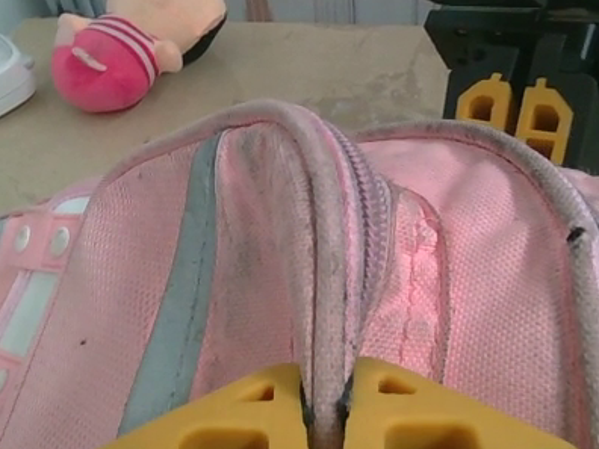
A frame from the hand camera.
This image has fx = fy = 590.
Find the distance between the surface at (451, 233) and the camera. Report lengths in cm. 12.0 centimetres from the camera.
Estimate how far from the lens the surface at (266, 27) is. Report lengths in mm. 636 millimetres, roughly.
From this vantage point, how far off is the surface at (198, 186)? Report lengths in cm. The depth is 13.9 centimetres.
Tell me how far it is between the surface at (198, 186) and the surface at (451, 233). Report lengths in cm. roughly 5.9 centimetres
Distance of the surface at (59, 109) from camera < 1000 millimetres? Yes.
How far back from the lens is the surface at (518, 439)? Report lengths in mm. The camera is 67 millimetres from the surface at (518, 439).
